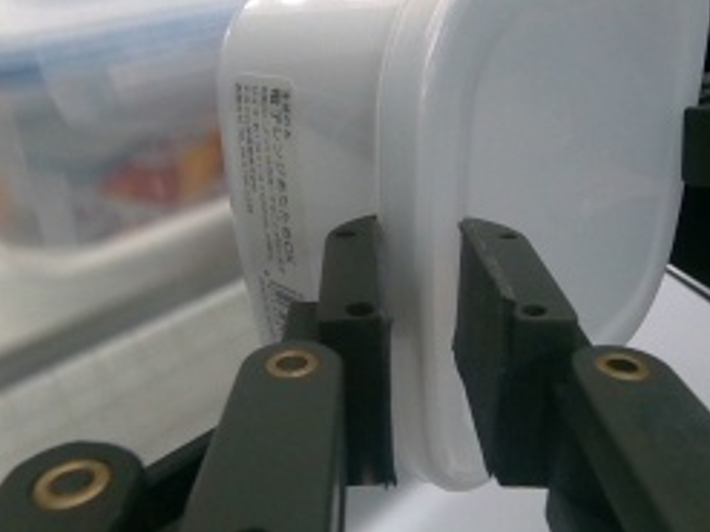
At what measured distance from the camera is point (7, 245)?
0.169 m

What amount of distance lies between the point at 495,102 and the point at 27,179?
11.0 cm

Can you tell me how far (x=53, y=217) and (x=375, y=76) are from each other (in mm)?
95

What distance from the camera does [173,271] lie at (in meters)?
0.186

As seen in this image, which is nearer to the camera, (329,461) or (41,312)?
(329,461)

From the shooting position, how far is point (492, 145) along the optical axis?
0.140 metres

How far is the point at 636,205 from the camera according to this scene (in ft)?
0.621

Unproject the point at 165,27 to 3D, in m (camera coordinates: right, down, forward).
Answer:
(-0.045, -0.057, 0.152)

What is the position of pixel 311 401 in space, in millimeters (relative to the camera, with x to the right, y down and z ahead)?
(-5, 15, 69)

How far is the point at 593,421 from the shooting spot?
6.6 cm

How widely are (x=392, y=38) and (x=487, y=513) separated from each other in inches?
12.61

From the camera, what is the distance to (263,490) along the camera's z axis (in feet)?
0.186

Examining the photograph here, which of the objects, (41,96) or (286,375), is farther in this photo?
(41,96)

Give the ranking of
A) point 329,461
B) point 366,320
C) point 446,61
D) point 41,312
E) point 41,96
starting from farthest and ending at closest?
1. point 41,312
2. point 41,96
3. point 446,61
4. point 366,320
5. point 329,461

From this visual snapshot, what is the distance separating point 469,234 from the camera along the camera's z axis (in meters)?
0.106

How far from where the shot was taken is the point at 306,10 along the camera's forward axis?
137mm

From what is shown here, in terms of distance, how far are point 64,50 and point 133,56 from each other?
15mm

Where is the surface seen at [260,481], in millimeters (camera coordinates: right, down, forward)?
(-9, 20, 58)

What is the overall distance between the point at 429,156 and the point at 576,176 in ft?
0.263

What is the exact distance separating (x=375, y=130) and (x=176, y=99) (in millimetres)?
65

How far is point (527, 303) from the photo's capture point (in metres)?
0.081

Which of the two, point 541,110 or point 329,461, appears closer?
point 329,461

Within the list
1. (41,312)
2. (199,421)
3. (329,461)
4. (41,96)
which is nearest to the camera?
(329,461)
